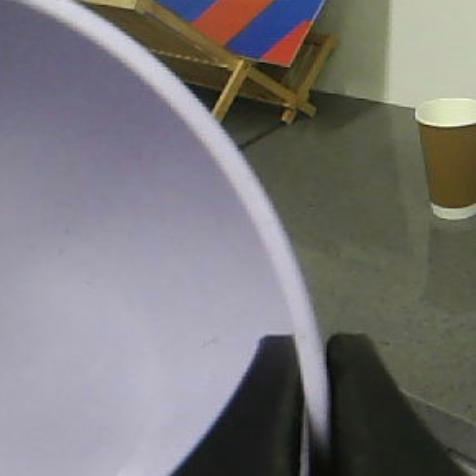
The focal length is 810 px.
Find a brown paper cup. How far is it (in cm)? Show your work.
Position in the image: (452, 125)
Edges: (452, 99), (452, 219)
Apparent size = 219 - 99 = 120 px
Physical size ≈ 14.8 cm
Depth = focal length × physical size / apparent size = 810 × 14.8 / 120 = 99.9 cm
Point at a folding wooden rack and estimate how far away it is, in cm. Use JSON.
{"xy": [199, 59], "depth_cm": 123.5}
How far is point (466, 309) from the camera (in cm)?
78.3
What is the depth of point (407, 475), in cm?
8.0
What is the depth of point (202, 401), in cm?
11.8
